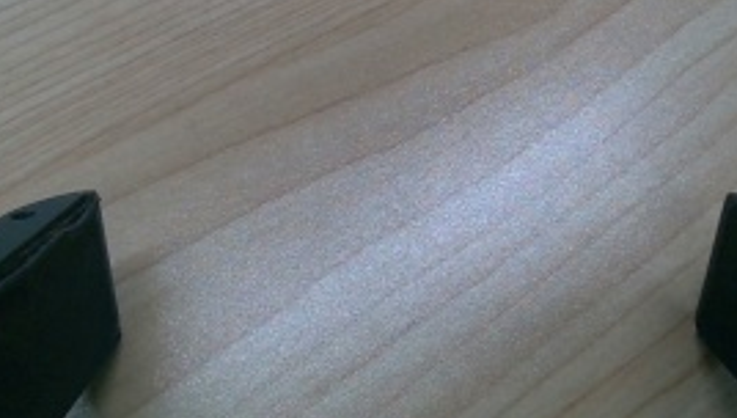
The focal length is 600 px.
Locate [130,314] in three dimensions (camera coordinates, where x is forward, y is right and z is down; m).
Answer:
(0.094, -0.038, 0.017)

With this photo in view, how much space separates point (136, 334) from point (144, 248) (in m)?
0.014

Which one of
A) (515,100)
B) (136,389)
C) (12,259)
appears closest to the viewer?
(12,259)

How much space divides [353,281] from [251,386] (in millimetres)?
23

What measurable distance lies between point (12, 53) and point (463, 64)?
0.285 ft

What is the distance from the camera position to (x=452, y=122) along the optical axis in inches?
4.32

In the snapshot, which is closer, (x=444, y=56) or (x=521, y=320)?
(x=521, y=320)

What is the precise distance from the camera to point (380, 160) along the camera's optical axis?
0.348 ft

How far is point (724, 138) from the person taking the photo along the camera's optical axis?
0.109 metres

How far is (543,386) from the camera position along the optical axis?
0.090m

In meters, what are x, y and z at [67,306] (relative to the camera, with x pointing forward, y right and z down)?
(0.073, -0.037, 0.012)

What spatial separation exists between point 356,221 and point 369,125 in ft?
0.063

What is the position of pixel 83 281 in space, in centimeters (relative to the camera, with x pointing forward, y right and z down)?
(7.6, -3.7, 0.9)

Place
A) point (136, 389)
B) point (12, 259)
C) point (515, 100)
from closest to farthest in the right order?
point (12, 259), point (136, 389), point (515, 100)

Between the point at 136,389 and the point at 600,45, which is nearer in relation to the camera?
the point at 136,389

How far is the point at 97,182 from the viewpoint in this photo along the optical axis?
0.103 metres

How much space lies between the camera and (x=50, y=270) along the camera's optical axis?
69 mm

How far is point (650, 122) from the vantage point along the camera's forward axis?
4.35 inches

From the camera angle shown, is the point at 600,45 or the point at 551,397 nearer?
the point at 551,397

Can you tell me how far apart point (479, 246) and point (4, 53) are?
9.7cm

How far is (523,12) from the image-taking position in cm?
12.1

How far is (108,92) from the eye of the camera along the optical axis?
0.111 metres

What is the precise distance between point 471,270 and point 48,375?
6.2cm
